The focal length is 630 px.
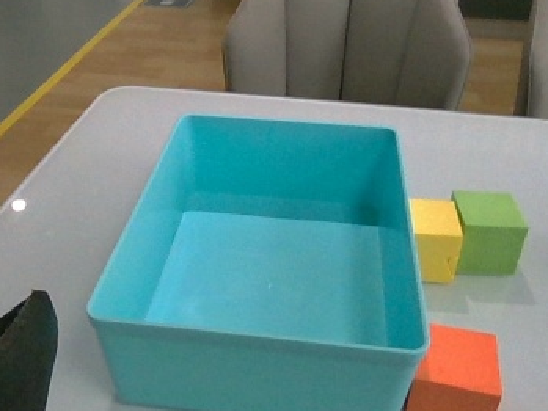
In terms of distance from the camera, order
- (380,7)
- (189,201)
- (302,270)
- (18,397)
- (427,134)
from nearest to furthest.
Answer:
(18,397) < (302,270) < (189,201) < (427,134) < (380,7)

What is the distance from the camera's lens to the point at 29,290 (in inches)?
23.40

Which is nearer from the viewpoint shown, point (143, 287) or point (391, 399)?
point (391, 399)

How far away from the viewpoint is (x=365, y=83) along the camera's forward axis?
109.5 centimetres

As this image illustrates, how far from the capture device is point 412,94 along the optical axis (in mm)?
1072

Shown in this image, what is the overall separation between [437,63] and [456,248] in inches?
20.68

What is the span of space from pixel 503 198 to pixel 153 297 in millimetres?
356

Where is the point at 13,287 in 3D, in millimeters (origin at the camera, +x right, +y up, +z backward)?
(-253, -80, -598)

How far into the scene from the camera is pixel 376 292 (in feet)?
1.974

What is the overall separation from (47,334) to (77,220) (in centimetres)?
62.8

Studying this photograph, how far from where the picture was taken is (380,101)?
1.101 meters

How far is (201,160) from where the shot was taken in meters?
0.707

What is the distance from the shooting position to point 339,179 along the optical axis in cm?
70.0

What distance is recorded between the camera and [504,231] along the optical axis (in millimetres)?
600

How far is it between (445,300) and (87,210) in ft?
1.312

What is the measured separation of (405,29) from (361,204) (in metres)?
0.450

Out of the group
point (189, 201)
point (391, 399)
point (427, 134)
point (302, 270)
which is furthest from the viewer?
point (427, 134)

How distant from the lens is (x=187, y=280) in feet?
1.997

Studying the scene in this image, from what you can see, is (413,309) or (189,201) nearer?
(413,309)

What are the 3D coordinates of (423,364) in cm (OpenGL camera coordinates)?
(10.6, -11.3, -45.4)

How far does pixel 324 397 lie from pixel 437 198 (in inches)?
14.63

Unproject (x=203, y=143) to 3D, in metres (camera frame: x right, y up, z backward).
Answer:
(-0.079, 0.069, -0.694)
